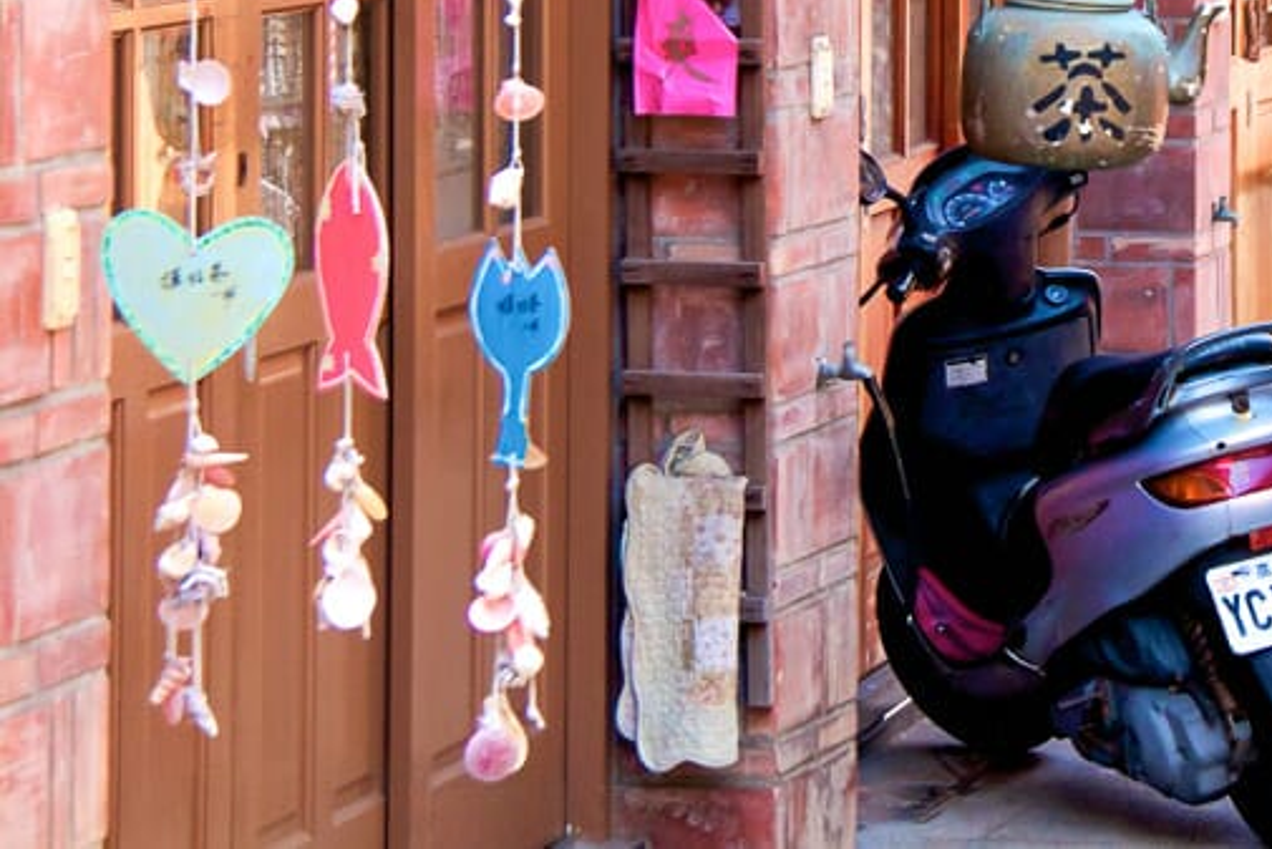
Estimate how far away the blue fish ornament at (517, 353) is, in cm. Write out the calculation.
Opposite edges: (520, 252), (519, 467)
Actual span ≈ 28.1 cm
Apparent span = √((520 - 519)² + (467 - 252)²) = 215 px
Focal length ≈ 6470 px
Depth = focal length × actual span / apparent span = 6470 × 28.1 / 215 = 845.6 cm
